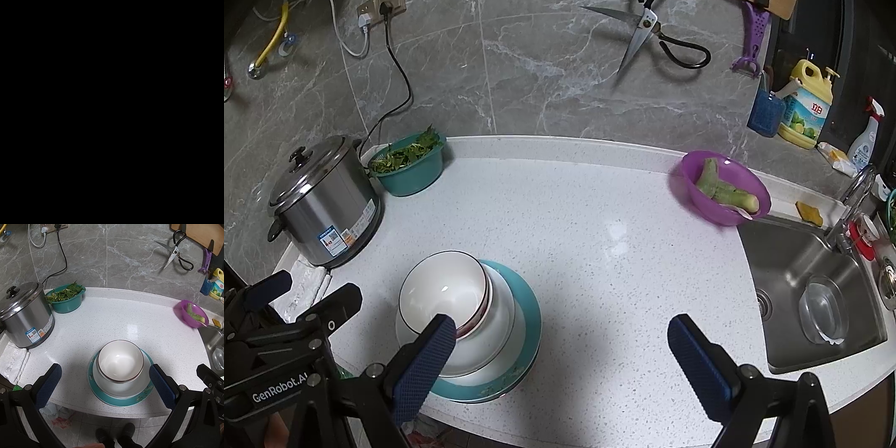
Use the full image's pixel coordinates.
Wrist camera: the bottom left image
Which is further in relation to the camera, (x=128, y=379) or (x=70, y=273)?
(x=70, y=273)

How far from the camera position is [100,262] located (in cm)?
43.4

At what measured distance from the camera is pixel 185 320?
488 millimetres

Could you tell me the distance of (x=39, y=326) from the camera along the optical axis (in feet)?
1.055

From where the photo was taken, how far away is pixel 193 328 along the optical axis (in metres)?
0.488

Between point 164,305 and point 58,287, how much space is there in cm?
64.0

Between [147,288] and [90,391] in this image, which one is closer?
[90,391]

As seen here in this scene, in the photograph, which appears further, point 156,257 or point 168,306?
point 168,306

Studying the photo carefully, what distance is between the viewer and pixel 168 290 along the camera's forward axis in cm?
50.9

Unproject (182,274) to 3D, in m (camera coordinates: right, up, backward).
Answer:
(0.391, 0.330, -0.409)

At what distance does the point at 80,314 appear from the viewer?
1.629 ft

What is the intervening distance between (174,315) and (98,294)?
0.459 meters

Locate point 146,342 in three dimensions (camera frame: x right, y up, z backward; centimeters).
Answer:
(13.8, -2.7, -41.0)

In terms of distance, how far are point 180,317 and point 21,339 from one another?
0.794 m

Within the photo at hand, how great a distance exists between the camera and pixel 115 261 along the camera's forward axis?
1.396 ft

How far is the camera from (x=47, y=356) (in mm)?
344

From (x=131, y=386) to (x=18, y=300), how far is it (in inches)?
16.35
